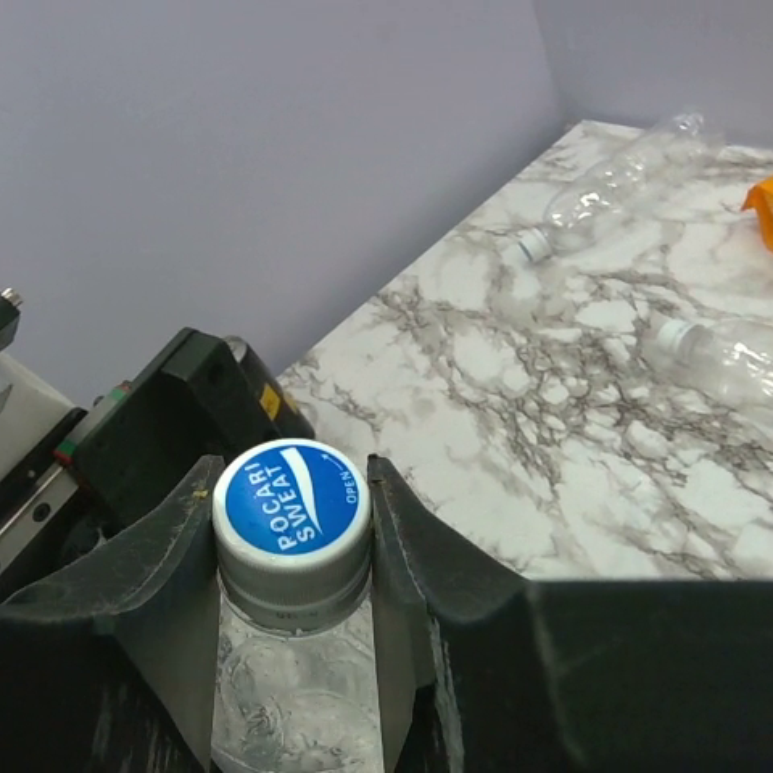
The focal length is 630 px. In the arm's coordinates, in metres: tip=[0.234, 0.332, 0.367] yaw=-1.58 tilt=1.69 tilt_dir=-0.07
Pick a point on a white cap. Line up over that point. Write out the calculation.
White cap: at (292, 508)
Where the gripper would land: below the picture
Error right in the picture ~ 0.008 m
Error up in the picture ~ -0.024 m, after correcting for the viewing angle (in raw pixels, the point is above the landing spot)
Picture right, in the arm's axes = (cos(yaw), sin(yaw)) = (cos(-1.58), sin(-1.58)) = (-0.009, -1.000)
Picture up, in the arm's axes = (-sin(yaw), cos(yaw)) = (1.000, -0.009)
Move = error right * picture right + error up * picture up = 0.008 * (-0.009, -1.000) + (-0.024) * (1.000, -0.009) = (-0.024, -0.008) m
Target = tip + move = (0.234, 0.332) + (-0.024, -0.008) = (0.210, 0.324) m
Distance to move = sqrt((-0.024)**2 + (-0.008)**2) = 0.025 m
Lined up already (within 0.02 m)? 0.025 >= 0.02, so no
